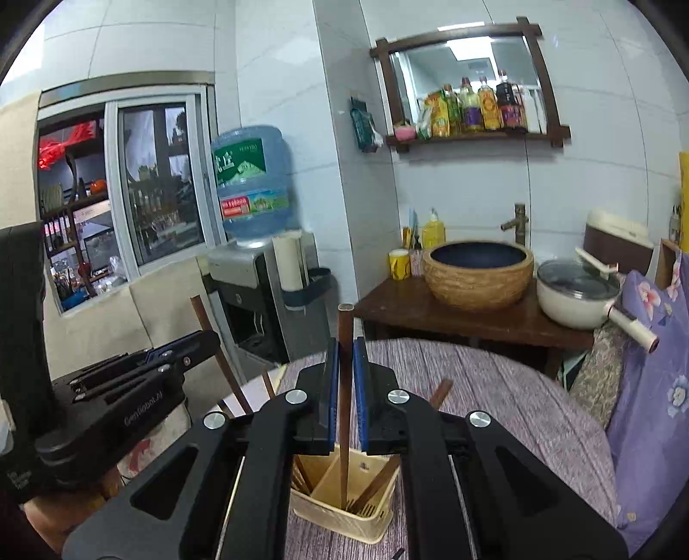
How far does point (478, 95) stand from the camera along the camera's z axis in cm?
71.8

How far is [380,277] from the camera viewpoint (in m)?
1.067

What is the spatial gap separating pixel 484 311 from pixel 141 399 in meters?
0.801

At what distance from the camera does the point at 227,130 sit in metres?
0.950

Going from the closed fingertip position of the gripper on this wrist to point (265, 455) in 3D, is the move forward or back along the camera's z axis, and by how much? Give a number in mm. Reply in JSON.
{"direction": "back", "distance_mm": 78}

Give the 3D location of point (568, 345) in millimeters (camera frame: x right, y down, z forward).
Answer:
(598, 180, 505)

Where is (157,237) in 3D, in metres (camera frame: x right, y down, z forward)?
(-0.735, -0.158, 0.839)

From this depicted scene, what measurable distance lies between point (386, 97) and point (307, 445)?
4.135ft

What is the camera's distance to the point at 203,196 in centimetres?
94.1

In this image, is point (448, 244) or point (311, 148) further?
point (448, 244)

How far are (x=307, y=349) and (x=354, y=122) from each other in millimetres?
867

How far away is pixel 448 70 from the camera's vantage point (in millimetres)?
783

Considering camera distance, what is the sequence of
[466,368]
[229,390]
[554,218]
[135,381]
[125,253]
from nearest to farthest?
[135,381], [466,368], [125,253], [554,218], [229,390]

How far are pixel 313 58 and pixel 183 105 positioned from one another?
1.902 feet

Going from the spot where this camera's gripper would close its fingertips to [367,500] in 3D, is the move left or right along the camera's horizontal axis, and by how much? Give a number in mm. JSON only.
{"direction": "right", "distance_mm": 21}

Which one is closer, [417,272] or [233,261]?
[233,261]

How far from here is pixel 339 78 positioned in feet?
2.462

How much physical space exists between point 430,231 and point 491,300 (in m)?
0.461

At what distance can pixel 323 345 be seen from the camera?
1.095 meters

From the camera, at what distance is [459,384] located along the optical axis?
0.478 meters

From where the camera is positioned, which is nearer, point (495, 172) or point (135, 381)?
point (135, 381)

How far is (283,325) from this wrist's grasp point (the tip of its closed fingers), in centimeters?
79.3

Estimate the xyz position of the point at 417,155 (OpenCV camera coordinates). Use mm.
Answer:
(310, -529, 1028)

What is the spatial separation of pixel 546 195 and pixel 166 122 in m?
1.557

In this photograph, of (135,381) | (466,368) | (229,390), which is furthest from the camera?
(229,390)

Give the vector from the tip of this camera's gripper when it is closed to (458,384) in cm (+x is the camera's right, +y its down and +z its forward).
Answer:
(23.2, 18.2, 35.1)

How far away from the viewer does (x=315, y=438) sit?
0.063 m
